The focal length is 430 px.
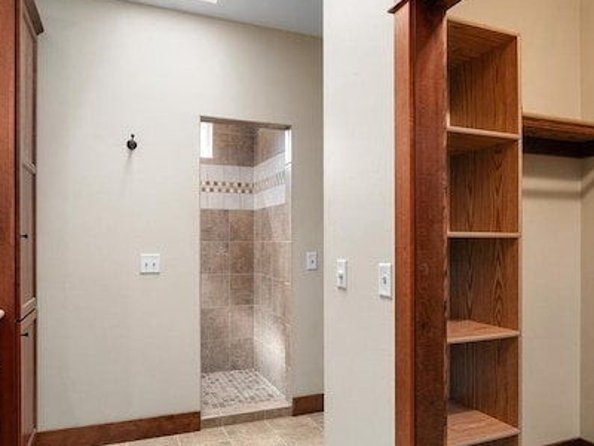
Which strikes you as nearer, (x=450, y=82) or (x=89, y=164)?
(x=450, y=82)

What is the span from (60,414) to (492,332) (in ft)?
7.93

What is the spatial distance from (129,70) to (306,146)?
130 centimetres

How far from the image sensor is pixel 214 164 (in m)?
4.17

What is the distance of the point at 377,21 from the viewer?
1.63m

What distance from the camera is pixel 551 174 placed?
2495 mm

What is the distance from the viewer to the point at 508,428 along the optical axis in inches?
68.4

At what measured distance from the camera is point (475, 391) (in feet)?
6.38

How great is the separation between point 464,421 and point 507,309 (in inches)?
20.1

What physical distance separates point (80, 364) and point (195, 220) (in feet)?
3.72

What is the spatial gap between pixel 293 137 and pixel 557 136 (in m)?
1.62

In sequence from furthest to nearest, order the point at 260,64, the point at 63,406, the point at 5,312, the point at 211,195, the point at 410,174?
the point at 211,195, the point at 260,64, the point at 63,406, the point at 5,312, the point at 410,174

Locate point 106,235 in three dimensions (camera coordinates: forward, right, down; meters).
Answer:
(2.60, -1.20, 0.08)

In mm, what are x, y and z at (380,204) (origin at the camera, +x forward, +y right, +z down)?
(1586, 304, -66)

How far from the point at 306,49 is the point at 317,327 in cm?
206

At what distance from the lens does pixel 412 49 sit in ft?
4.63

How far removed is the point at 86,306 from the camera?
2533 millimetres

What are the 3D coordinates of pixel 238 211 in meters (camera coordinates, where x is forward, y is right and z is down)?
(4.20, -0.59, -0.11)

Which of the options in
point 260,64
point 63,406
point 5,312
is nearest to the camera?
point 5,312

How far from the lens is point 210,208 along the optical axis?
4.12 meters

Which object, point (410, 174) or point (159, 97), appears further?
point (159, 97)

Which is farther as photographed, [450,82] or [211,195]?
[211,195]

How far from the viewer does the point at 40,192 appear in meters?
2.46
